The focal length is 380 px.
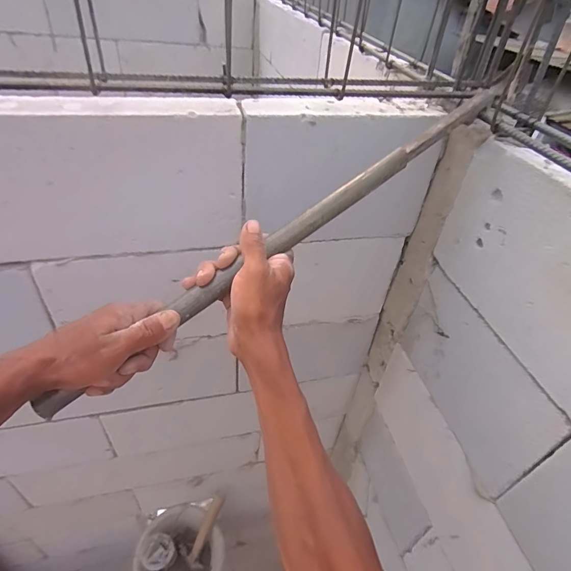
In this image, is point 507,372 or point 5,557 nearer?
point 507,372

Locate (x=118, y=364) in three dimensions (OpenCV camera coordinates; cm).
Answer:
(-15.7, 7.5, 35.8)

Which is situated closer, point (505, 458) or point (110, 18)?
point (505, 458)

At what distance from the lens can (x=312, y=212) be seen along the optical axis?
424 millimetres

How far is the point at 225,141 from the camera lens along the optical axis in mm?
489

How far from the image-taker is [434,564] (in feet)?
2.267

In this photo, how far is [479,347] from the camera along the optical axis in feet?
1.742

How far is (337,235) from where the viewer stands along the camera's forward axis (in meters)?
0.623

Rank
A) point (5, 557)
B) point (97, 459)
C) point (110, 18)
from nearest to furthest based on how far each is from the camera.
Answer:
point (97, 459) → point (5, 557) → point (110, 18)

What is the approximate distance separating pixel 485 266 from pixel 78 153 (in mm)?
537

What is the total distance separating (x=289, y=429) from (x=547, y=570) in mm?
389

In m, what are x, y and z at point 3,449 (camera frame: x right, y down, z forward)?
(-0.570, 0.332, 0.767)

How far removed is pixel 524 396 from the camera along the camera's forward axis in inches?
18.28

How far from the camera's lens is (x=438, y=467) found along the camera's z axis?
0.655m

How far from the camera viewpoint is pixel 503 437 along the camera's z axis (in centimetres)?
50.7

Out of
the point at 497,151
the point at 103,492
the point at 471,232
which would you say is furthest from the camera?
the point at 103,492

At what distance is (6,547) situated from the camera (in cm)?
110.4

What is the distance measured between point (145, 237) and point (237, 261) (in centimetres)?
21.8

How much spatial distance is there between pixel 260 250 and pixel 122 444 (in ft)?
2.435

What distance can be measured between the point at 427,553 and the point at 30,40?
2.034 metres

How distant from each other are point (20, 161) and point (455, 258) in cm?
58.9

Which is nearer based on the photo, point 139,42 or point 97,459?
point 97,459

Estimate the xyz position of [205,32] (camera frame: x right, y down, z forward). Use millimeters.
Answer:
(-344, -1081, 1622)
